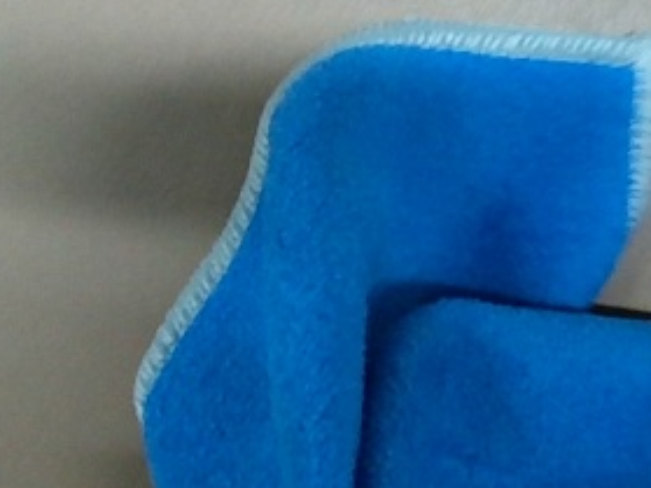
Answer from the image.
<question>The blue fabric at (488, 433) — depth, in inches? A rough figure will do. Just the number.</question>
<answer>7</answer>
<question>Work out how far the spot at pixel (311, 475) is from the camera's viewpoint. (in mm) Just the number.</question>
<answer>137</answer>
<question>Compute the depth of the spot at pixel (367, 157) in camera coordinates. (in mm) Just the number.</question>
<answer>169</answer>
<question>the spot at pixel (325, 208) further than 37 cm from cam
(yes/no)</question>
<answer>no</answer>
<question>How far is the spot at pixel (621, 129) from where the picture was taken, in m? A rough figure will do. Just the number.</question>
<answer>0.18</answer>
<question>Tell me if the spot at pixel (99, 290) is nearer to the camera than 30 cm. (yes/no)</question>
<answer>yes</answer>
